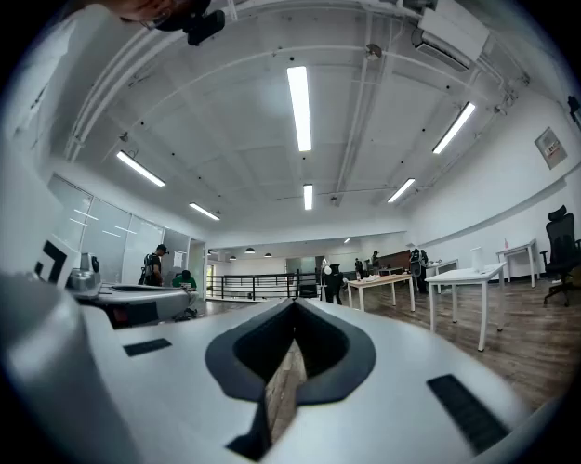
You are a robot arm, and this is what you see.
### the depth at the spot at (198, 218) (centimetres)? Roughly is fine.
513 cm.

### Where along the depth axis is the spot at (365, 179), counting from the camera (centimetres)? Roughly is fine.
382 cm.

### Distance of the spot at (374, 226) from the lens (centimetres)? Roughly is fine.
490 cm.

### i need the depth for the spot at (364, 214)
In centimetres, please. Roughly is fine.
507 cm.

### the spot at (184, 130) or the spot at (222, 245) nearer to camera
The spot at (184, 130).

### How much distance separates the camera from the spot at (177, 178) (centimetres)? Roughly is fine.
342 cm.

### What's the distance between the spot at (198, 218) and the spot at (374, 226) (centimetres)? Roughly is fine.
699 cm.

